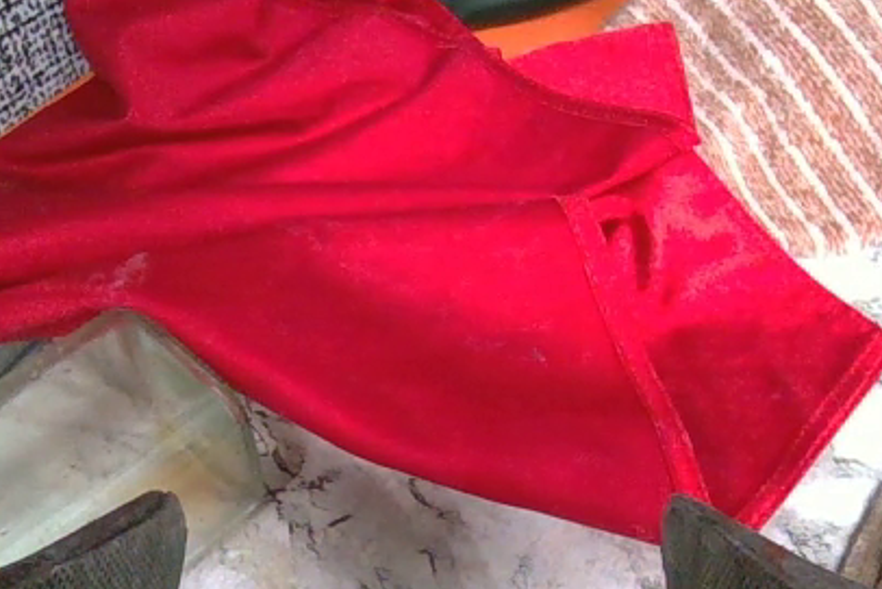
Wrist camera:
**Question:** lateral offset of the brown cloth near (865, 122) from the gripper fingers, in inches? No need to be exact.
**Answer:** right 6 in

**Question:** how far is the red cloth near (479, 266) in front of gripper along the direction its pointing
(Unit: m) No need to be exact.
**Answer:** 0.10 m

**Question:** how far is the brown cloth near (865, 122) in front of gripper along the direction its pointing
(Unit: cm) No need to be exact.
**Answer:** 19 cm

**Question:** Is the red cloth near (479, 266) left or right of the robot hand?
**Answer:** right

